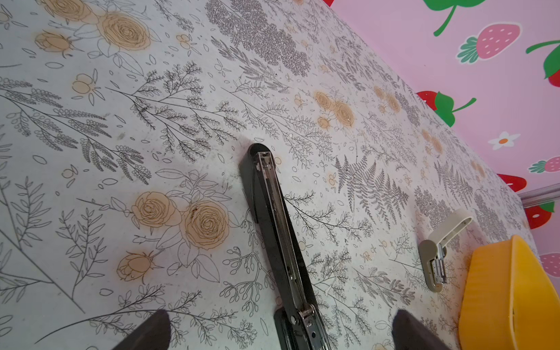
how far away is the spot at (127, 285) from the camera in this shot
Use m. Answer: 0.15 metres
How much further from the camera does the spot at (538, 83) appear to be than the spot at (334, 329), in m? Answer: 0.30 metres
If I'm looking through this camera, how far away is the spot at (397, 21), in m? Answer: 0.49 metres
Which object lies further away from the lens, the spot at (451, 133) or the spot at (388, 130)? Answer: The spot at (451, 133)
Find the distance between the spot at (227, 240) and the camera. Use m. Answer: 0.20 metres
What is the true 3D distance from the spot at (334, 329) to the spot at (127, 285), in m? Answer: 0.18 metres
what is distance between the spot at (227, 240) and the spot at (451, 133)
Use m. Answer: 0.64 metres
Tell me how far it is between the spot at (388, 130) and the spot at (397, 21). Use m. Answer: 0.24 metres
